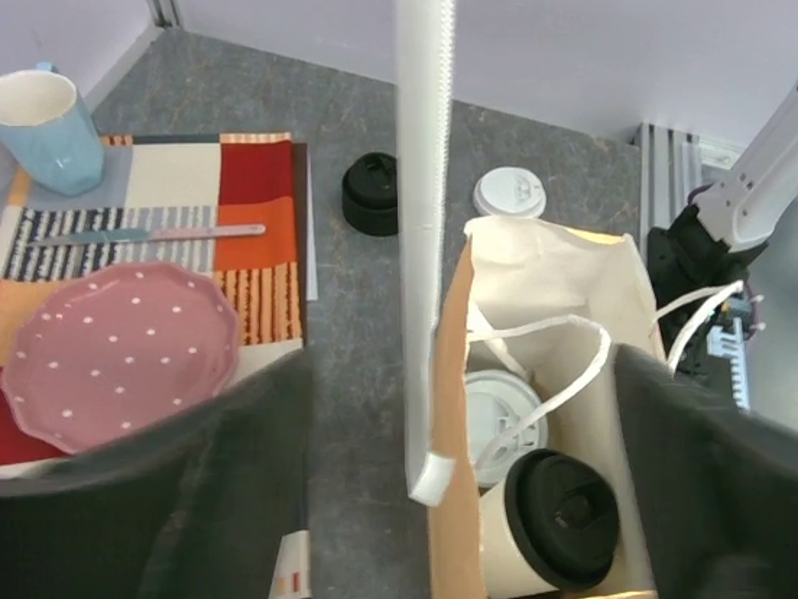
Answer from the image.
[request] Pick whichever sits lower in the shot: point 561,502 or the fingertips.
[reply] Point 561,502 is lower in the shot.
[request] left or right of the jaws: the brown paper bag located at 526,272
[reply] Right, that's it.
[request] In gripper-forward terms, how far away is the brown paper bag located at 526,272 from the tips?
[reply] 7 in in the pointing direction.
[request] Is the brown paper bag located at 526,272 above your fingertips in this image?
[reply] Yes.
